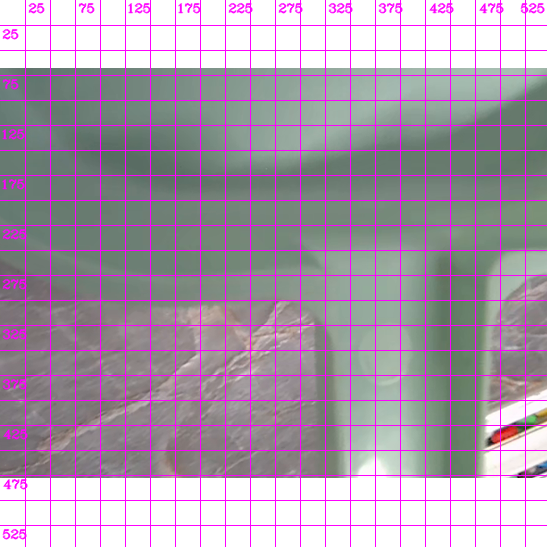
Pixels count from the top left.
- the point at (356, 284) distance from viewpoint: 0.082 m
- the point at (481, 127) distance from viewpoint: 0.102 m
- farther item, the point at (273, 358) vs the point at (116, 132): the point at (273, 358)
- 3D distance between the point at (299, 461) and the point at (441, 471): 0.101 m
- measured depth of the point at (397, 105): 0.099 m
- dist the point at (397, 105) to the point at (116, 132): 0.053 m
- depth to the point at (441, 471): 0.090 m
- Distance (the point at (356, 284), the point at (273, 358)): 0.083 m
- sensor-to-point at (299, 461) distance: 0.184 m
